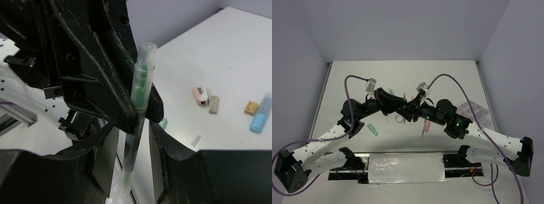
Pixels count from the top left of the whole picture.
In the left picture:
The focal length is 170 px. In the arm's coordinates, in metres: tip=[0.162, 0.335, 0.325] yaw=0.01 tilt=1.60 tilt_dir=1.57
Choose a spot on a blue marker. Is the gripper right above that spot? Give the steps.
Blue marker: pixel (260, 119)
Going straight down, the gripper lands at: (133, 122)
Offset right in the image ~ 0.201 m
Offset up in the image ~ 0.144 m
Image right, in the arm's axes = (cos(yaw), sin(yaw)) = (cos(0.01), sin(0.01)) = (1.000, 0.010)
Image up, in the arm's axes = (-sin(yaw), cos(yaw)) = (-0.010, 1.000)
Move = offset right * image right + offset up * image up = 0.201 * (1.000, 0.010) + 0.144 * (-0.010, 1.000) = (0.200, 0.146) m
Target = tip + move = (0.162, 0.335) + (0.200, 0.146) = (0.362, 0.481) m
Length of the move = sqrt(0.200**2 + 0.146**2) = 0.248 m
Lined up (within 0.02 m)? 0.248 >= 0.02, so no
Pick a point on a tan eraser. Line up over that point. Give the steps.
Tan eraser: pixel (214, 104)
Going straight down, the gripper lands at: (133, 122)
Offset right in the image ~ 0.116 m
Offset up in the image ~ 0.216 m
Image right, in the arm's axes = (cos(yaw), sin(yaw)) = (cos(0.01), sin(0.01)) = (1.000, 0.010)
Image up, in the arm's axes = (-sin(yaw), cos(yaw)) = (-0.010, 1.000)
Move = offset right * image right + offset up * image up = 0.116 * (1.000, 0.010) + 0.216 * (-0.010, 1.000) = (0.114, 0.217) m
Target = tip + move = (0.162, 0.335) + (0.114, 0.217) = (0.276, 0.552) m
Length of the move = sqrt(0.114**2 + 0.217**2) = 0.245 m
Lined up already (within 0.02 m)? 0.245 >= 0.02, so no
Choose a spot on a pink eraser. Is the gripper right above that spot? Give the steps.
Pink eraser: pixel (199, 94)
Going straight down, the gripper lands at: (133, 122)
Offset right in the image ~ 0.088 m
Offset up in the image ~ 0.250 m
Image right, in the arm's axes = (cos(yaw), sin(yaw)) = (cos(0.01), sin(0.01)) = (1.000, 0.010)
Image up, in the arm's axes = (-sin(yaw), cos(yaw)) = (-0.010, 1.000)
Move = offset right * image right + offset up * image up = 0.088 * (1.000, 0.010) + 0.250 * (-0.010, 1.000) = (0.085, 0.251) m
Target = tip + move = (0.162, 0.335) + (0.085, 0.251) = (0.247, 0.586) m
Length of the move = sqrt(0.085**2 + 0.251**2) = 0.265 m
Lined up (within 0.02 m)? 0.265 >= 0.02, so no
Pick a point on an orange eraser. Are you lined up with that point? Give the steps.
Orange eraser: pixel (251, 107)
Going straight down, the gripper lands at: (133, 122)
Offset right in the image ~ 0.199 m
Offset up in the image ~ 0.182 m
Image right, in the arm's axes = (cos(yaw), sin(yaw)) = (cos(0.01), sin(0.01)) = (1.000, 0.010)
Image up, in the arm's axes = (-sin(yaw), cos(yaw)) = (-0.010, 1.000)
Move = offset right * image right + offset up * image up = 0.199 * (1.000, 0.010) + 0.182 * (-0.010, 1.000) = (0.197, 0.184) m
Target = tip + move = (0.162, 0.335) + (0.197, 0.184) = (0.359, 0.519) m
Length of the move = sqrt(0.197**2 + 0.184**2) = 0.270 m
Lined up (within 0.02 m)? 0.270 >= 0.02, so no
